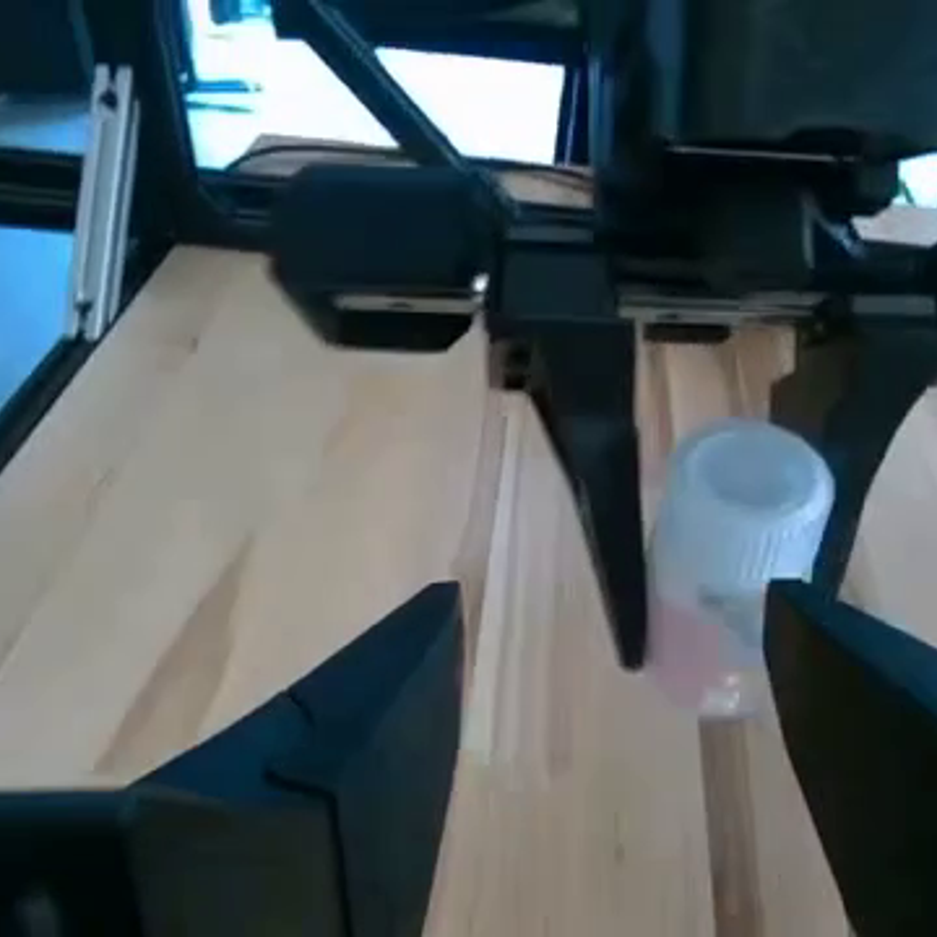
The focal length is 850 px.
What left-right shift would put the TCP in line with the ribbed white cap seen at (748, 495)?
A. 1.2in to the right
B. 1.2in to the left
A.
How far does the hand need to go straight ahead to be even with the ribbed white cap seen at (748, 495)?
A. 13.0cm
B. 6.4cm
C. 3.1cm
B.
